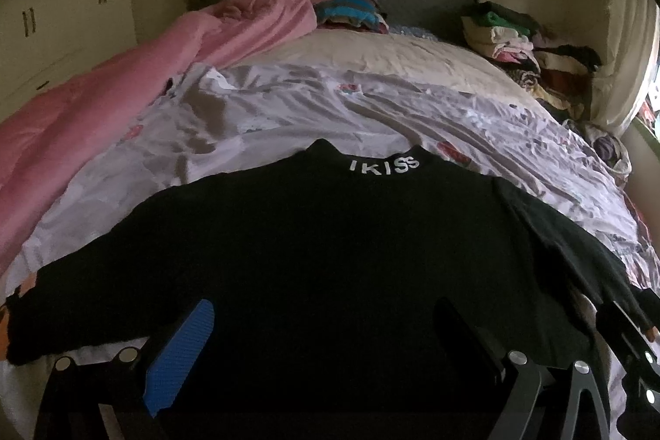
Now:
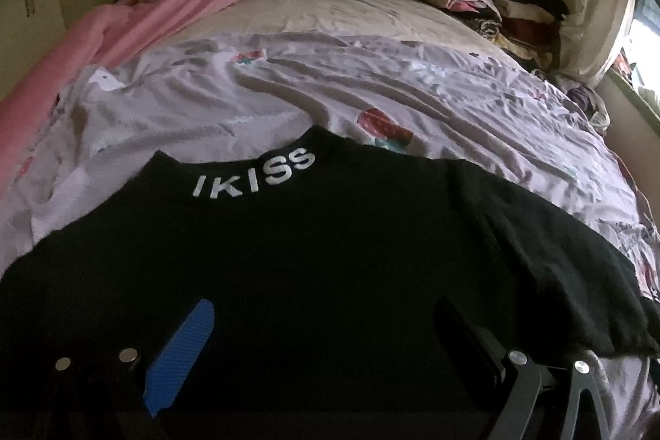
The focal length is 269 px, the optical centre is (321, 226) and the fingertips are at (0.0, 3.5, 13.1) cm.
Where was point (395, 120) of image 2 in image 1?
[459, 150]
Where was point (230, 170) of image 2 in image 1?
[371, 160]
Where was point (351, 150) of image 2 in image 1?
[439, 162]
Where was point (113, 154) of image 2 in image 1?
[266, 135]
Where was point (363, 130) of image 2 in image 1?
[442, 153]
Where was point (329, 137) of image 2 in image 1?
[426, 153]
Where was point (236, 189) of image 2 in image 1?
[377, 171]
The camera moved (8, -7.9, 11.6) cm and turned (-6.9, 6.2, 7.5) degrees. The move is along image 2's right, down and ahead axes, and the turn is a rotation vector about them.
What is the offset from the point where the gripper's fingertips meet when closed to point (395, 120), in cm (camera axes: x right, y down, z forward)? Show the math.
Same point in image 1: (459, 150)
Lens distortion: too large to triangulate
Depth ≈ 25.8 cm
Right of the camera ≈ 7.7 cm
Down from the camera ≈ -11.1 cm
Offset = (right, down, depth) − fingertips = (7.7, -11.1, 25.8) − (0.0, 3.5, 13.1) = (7.7, -14.6, 12.7) cm
Between the fingers? no
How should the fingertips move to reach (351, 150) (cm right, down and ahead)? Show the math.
Same point in image 1: (439, 162)
Lens distortion: too large to triangulate
Depth ≈ 20.1 cm
Right of the camera = (x − centre x) × depth / focal length = (351 − 321) × 20.1 / 269 = 2.2 cm
Down from the camera = (y − centre y) × depth / focal length = (150 − 226) × 20.1 / 269 = -5.7 cm
Offset = (right, down, depth) − fingertips = (2.2, -5.7, 20.1) − (0.0, 3.5, 13.1) = (2.2, -9.2, 7.0) cm
Between the fingers? no
